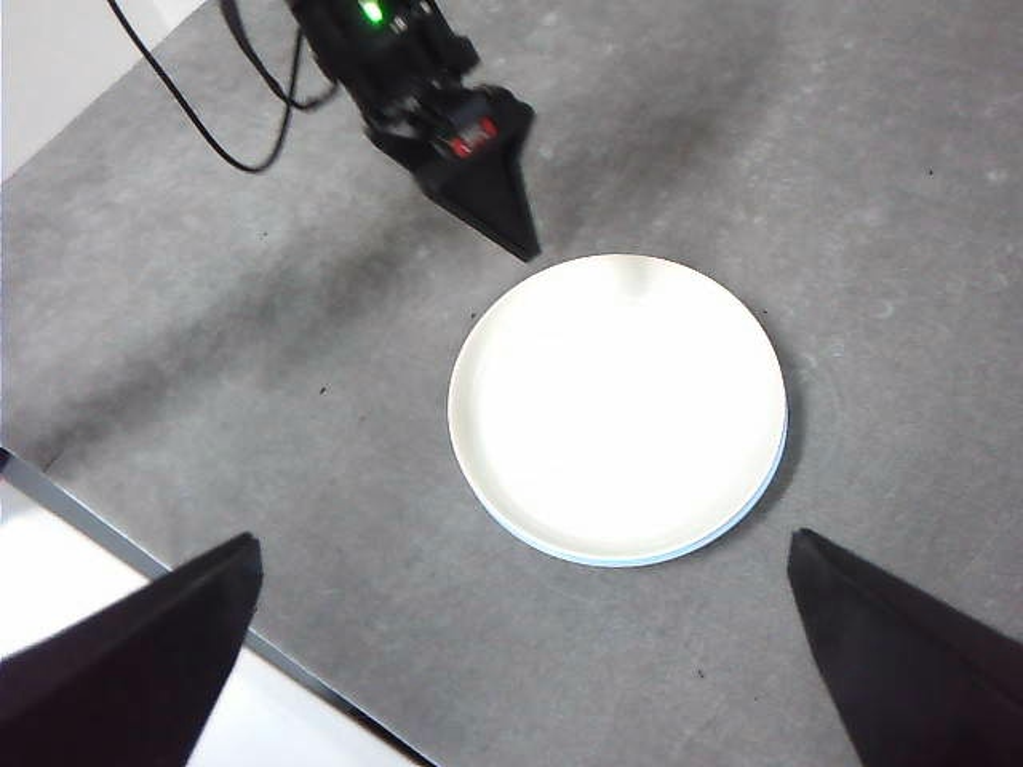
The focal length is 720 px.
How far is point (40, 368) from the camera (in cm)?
58.7
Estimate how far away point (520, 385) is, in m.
0.475
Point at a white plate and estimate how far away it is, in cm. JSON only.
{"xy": [616, 398], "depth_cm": 46.5}
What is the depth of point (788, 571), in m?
0.123
